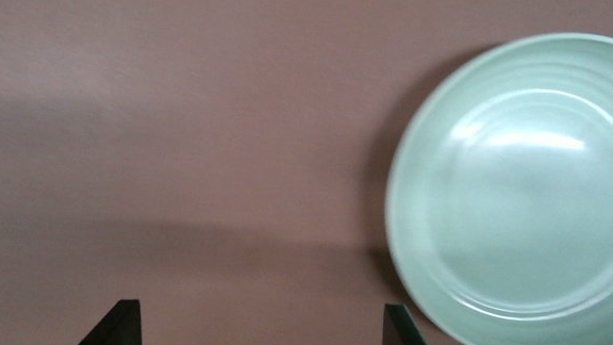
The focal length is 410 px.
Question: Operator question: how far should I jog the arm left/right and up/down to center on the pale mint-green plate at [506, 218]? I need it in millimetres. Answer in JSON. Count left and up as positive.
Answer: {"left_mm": -149, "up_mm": 21}

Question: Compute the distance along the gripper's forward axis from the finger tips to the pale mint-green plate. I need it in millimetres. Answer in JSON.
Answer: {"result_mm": 100}

